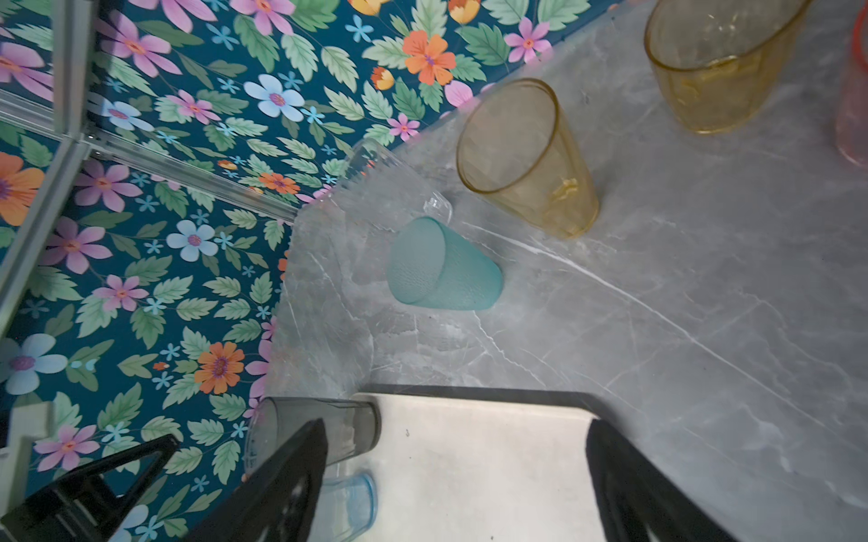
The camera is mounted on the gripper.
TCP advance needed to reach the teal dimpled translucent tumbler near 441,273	6.5in.
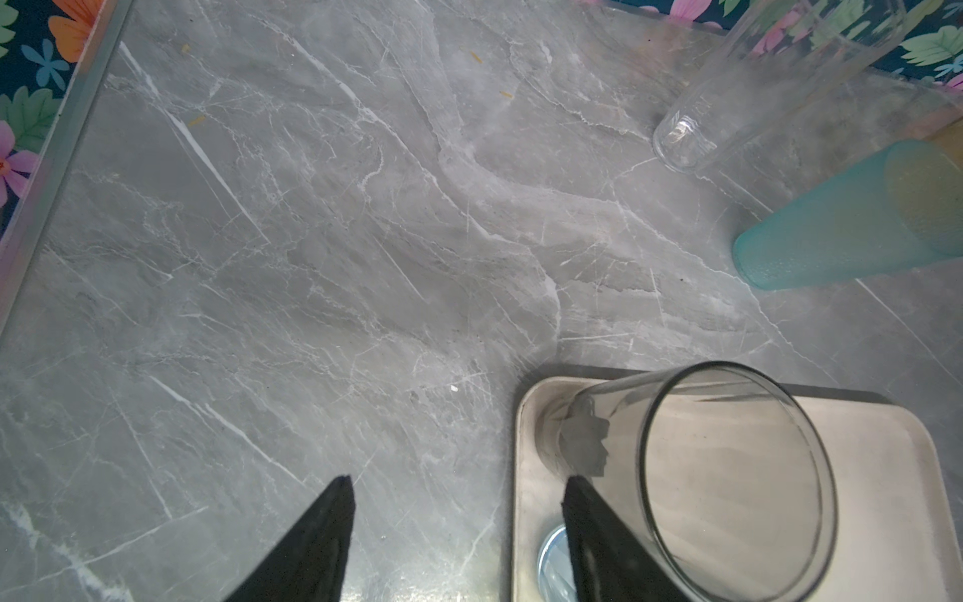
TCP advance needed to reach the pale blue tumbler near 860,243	6.3in.
